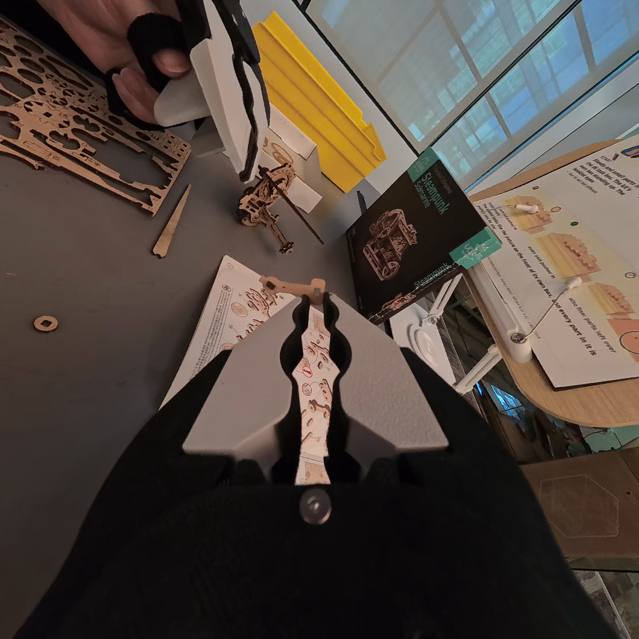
From the camera, how far is the spot at x=71, y=188? Roughly is fine. Answer in a sentence.

Seen from the camera, the spot at x=71, y=188 lies at a depth of 18 centimeters.

I'd like the distance from the camera to the spot at x=631, y=461. Roughly is fine. Answer in a sentence.

The camera is separated from the spot at x=631, y=461 by 168 centimeters.

how far apart the spot at x=460, y=128 and the spot at x=330, y=128
Roughly is fine. Answer in a sentence.

The vector from the spot at x=460, y=128 to the spot at x=330, y=128 has a length of 302 centimeters.

Work out how far the spot at x=635, y=502 is from the spot at x=59, y=229. Roughly is fine. Answer in a sentence.

The vector from the spot at x=635, y=502 to the spot at x=59, y=229 has a length of 275 centimeters.

Tell me the distance between the spot at x=631, y=461 and the spot at x=248, y=238. Roughly is fine. Answer in a sentence.

The distance of the spot at x=631, y=461 from the spot at x=248, y=238 is about 264 centimeters.

I need to know which is nearer the camera, the spot at x=330, y=128 or the spot at x=635, y=502. Answer in a sentence.

Out of the spot at x=330, y=128 and the spot at x=635, y=502, closest to the camera is the spot at x=330, y=128.

Is it the case that the spot at x=59, y=229 is closer to the camera than the spot at x=460, y=128?

Yep.

